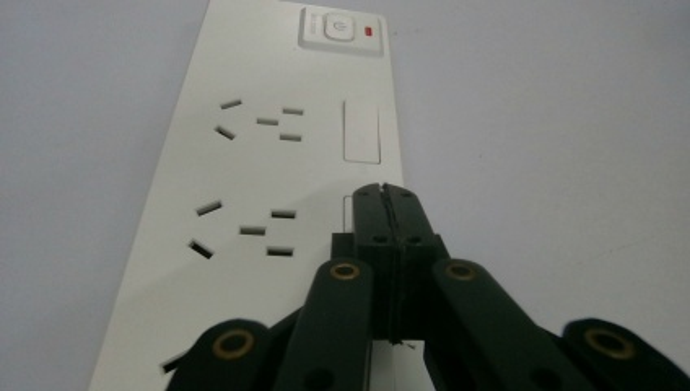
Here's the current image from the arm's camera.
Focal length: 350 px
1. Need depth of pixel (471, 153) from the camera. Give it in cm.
17.0 cm
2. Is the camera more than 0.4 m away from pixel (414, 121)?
no
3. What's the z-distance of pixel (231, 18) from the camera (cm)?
15.6 cm
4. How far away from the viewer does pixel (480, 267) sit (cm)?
7.4 cm
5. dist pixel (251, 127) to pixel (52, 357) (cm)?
9.4 cm
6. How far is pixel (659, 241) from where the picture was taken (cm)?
16.1 cm
